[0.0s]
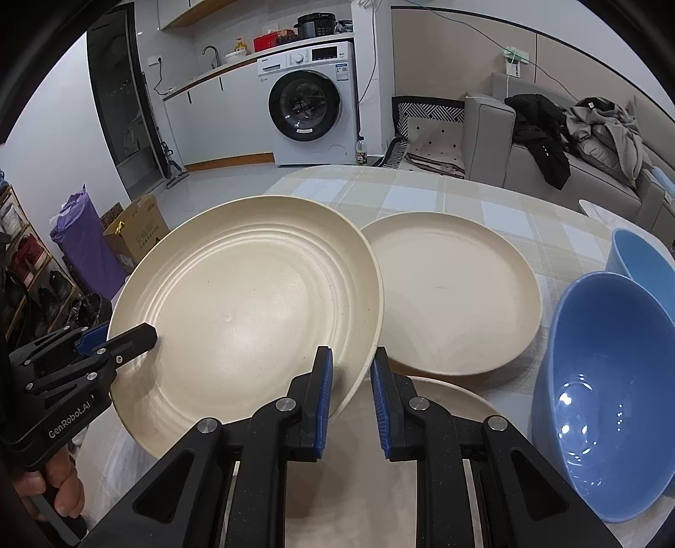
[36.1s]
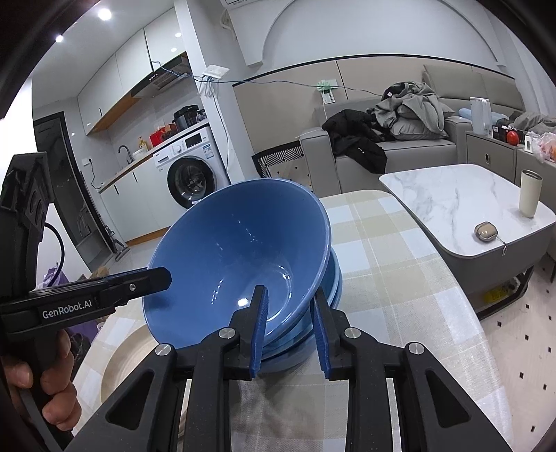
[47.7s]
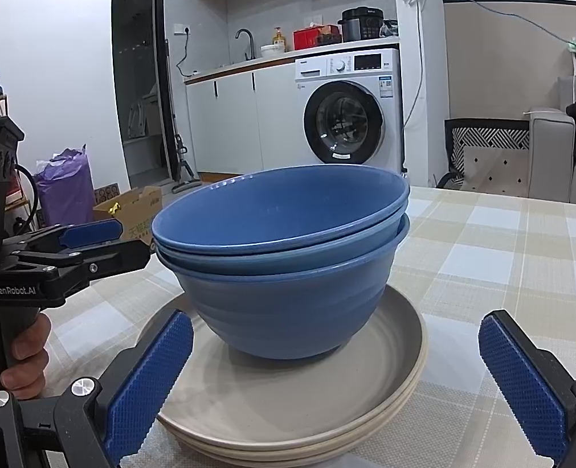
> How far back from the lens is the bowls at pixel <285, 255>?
around 6.7 inches
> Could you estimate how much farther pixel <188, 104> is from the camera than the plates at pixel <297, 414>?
around 112.0 inches
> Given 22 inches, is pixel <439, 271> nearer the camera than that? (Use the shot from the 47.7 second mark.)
yes
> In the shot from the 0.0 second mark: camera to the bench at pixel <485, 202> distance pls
around 13.9 inches
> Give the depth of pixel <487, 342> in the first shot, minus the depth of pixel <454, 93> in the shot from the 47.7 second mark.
-74.0 inches
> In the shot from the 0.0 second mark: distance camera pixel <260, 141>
around 70.3 inches
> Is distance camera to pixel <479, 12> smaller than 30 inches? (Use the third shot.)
no
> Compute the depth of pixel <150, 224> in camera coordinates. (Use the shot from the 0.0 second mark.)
around 44.4 inches
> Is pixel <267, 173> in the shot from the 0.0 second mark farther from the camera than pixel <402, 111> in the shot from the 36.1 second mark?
yes
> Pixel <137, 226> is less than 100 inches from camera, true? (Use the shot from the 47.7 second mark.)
yes
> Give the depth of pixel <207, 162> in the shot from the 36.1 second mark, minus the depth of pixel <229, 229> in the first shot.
59.5 inches
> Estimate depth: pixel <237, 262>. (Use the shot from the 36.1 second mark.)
around 9.7 inches
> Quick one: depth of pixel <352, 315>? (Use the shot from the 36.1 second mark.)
around 10.4 inches
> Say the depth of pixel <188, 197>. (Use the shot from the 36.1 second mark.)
around 74.6 inches
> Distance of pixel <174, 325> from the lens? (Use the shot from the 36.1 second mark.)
around 7.1 inches
